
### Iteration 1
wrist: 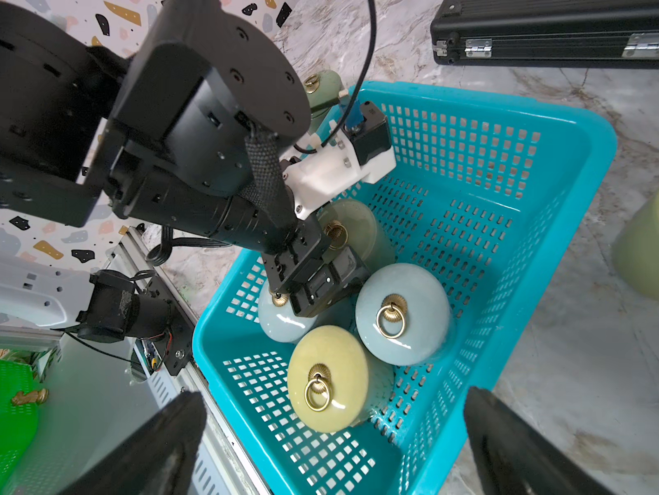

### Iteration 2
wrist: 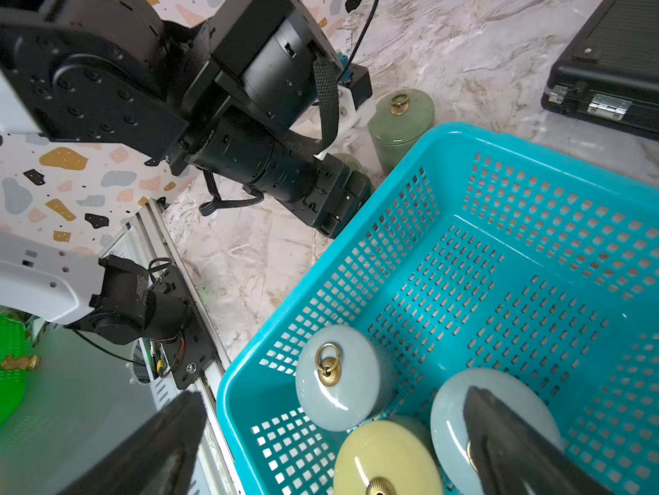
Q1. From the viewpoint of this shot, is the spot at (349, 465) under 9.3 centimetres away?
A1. Nope.

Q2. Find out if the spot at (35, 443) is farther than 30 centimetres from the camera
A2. Yep.

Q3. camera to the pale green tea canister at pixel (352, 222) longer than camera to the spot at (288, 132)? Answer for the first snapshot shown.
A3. Yep.

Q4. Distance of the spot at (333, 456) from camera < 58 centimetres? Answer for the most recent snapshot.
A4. Yep.

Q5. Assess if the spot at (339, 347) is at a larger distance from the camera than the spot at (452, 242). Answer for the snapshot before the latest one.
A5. Nope.

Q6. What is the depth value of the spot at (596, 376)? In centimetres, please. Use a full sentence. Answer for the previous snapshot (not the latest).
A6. Looking through the camera, the spot at (596, 376) is about 22.8 centimetres away.

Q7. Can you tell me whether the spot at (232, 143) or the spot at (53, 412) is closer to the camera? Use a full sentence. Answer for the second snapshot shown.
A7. Of the spot at (232, 143) and the spot at (53, 412), the camera is closer to the spot at (232, 143).

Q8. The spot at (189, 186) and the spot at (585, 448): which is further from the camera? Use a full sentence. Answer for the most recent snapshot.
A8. Out of the spot at (189, 186) and the spot at (585, 448), the one further from the camera is the spot at (189, 186).

